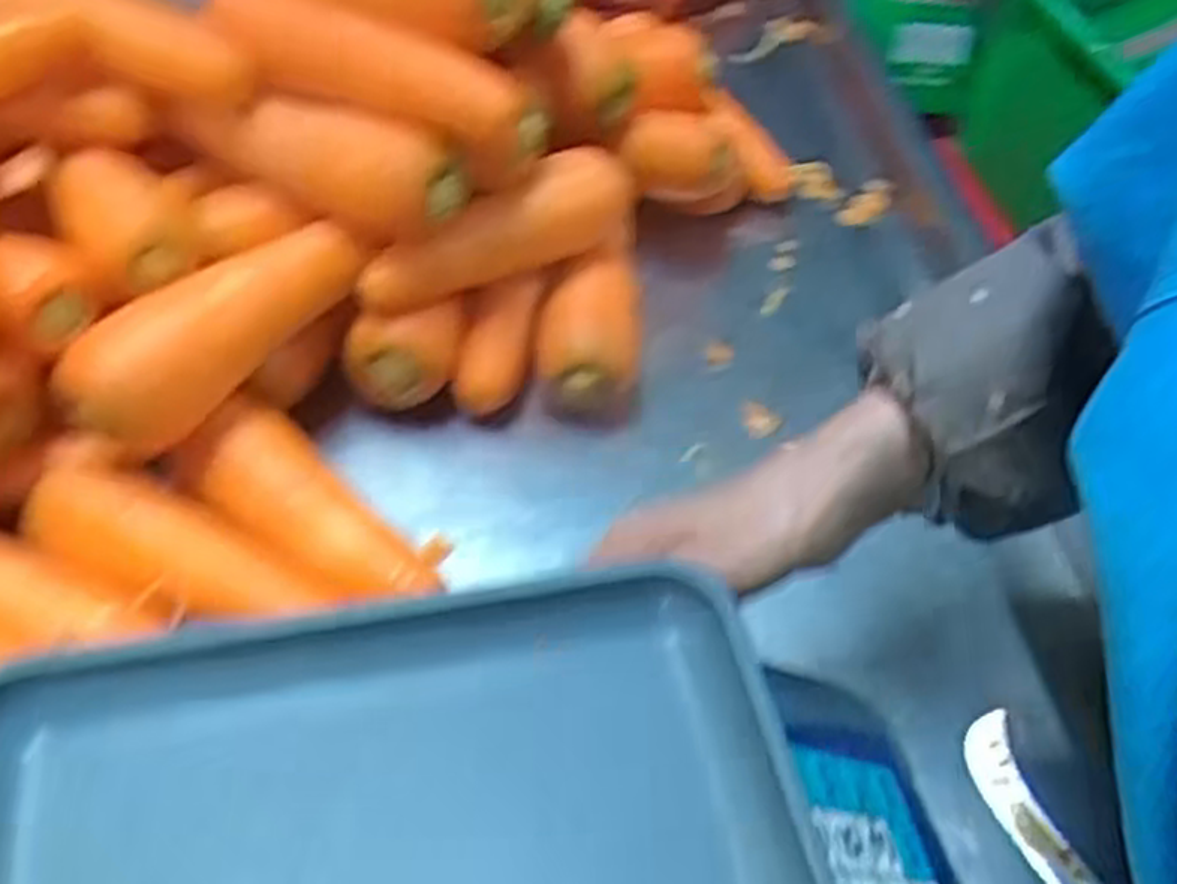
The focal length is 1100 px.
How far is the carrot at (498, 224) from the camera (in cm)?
57.5
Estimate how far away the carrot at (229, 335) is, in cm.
51.3
